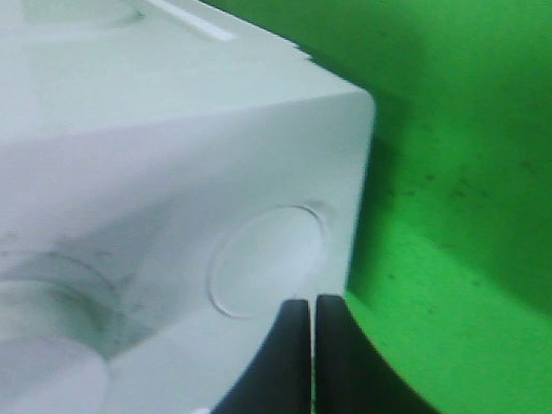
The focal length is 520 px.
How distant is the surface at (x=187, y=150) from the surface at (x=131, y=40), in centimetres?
Straight-line distance, the surface at (x=131, y=40) to the surface at (x=187, y=150): 7 centimetres.

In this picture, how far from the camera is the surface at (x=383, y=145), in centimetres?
From the viewpoint of this photo, the surface at (x=383, y=145) is 16 centimetres away.

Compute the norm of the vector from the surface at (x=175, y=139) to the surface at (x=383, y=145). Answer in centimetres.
The distance separating the surface at (x=175, y=139) and the surface at (x=383, y=145) is roughly 7 centimetres.

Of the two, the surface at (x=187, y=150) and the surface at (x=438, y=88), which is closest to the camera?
Depth-wise, of the surface at (x=187, y=150) and the surface at (x=438, y=88), the nearer is the surface at (x=187, y=150).

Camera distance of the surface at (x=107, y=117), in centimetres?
The estimated depth of the surface at (x=107, y=117) from the camera is 11 centimetres.

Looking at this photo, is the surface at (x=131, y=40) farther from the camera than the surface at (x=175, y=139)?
Yes.

